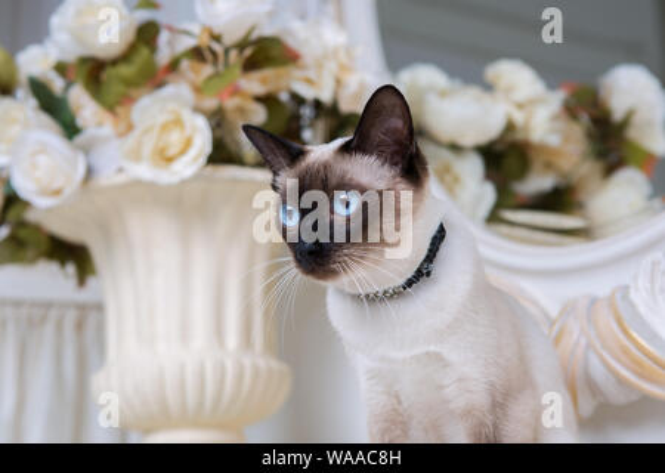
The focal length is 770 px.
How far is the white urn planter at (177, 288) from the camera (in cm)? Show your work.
Edge pixels: (208, 166), (208, 443)
True size: about 30.2 cm
Apparent size = 443 - 166 = 277 px
Distance from the camera = focal length * true size / apparent size = 770 * 30.2 / 277 = 83.9 cm
